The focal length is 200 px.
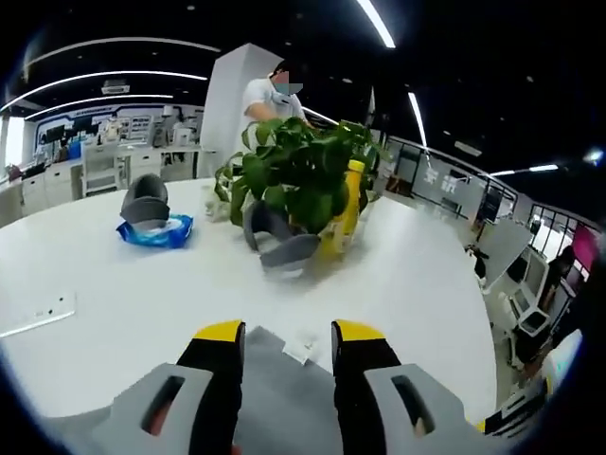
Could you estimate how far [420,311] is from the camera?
11.91 inches

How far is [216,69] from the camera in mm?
2596

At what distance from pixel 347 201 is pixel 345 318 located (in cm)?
20.2

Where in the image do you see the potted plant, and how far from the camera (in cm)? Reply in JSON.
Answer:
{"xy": [297, 172], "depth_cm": 36.1}

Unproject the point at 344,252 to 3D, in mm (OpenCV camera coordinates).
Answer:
(99, 45, 408)

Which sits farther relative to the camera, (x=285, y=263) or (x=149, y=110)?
(x=149, y=110)

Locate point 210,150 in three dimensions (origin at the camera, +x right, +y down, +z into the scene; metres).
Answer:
(-1.227, -1.155, 2.528)

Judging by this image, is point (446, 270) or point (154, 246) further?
point (446, 270)

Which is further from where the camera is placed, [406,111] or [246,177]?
[406,111]

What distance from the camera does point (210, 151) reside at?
8.304 feet

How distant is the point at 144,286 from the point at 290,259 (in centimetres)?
23.9

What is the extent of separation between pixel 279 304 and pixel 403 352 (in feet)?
0.65

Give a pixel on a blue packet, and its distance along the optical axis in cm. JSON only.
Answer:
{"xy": [156, 231], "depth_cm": 32.0}

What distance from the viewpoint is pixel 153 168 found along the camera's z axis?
185.3 cm

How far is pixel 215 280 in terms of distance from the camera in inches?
11.59

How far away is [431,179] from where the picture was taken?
514.1 cm

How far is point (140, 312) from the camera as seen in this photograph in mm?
190

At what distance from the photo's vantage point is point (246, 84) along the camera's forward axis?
7.717 feet

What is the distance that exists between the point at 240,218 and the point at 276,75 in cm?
88.2
